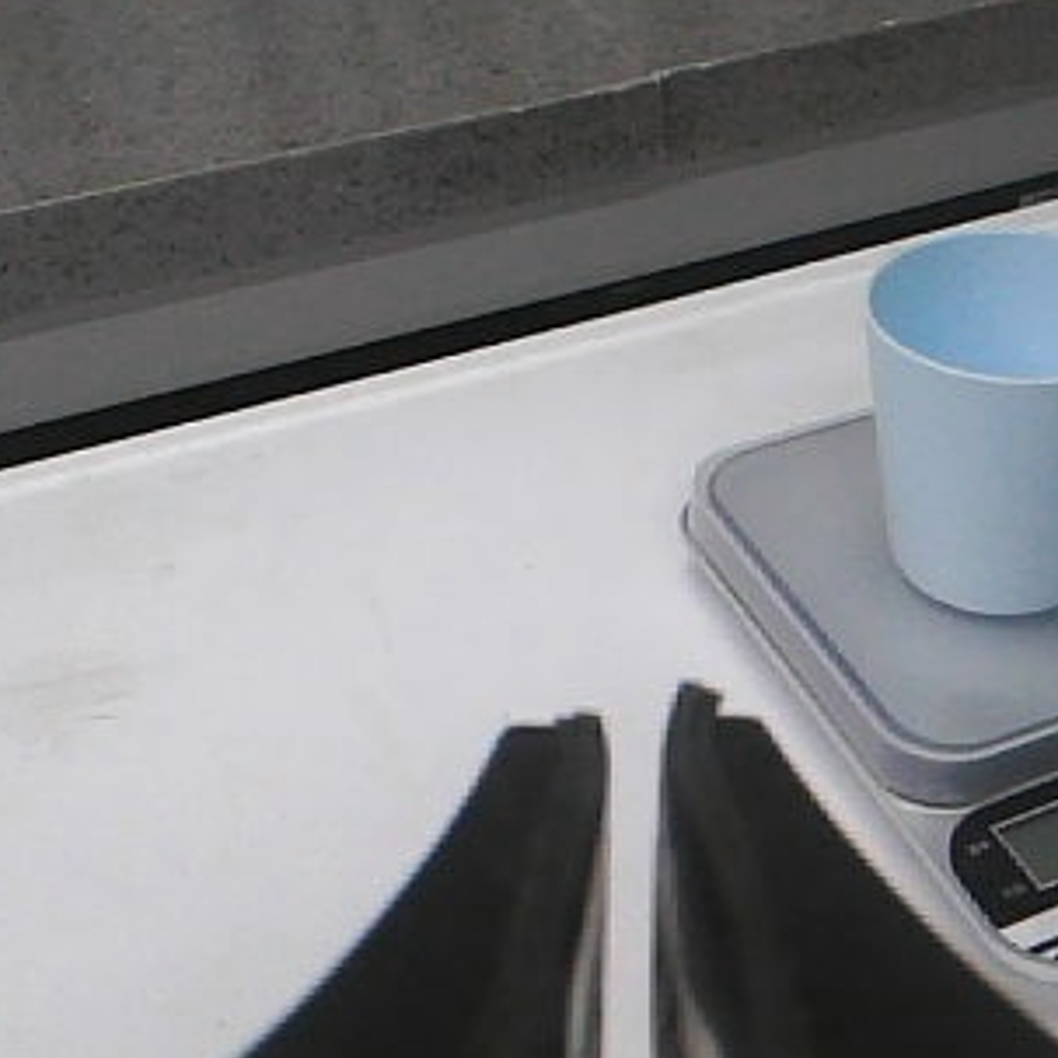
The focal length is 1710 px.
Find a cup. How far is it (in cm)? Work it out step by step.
Location: (1014, 340)
Endpoints: (940, 599), (1041, 236)
Size in the image = √((1041 − 940)² + (599 − 236)²) = 377 px
Actual size ≈ 10.0 cm
Depth = focal length × actual size / size in the image = 1710 × 10.0 / 377 = 45.4 cm
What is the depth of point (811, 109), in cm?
65.9
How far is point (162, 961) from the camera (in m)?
0.422
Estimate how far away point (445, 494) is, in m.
0.580
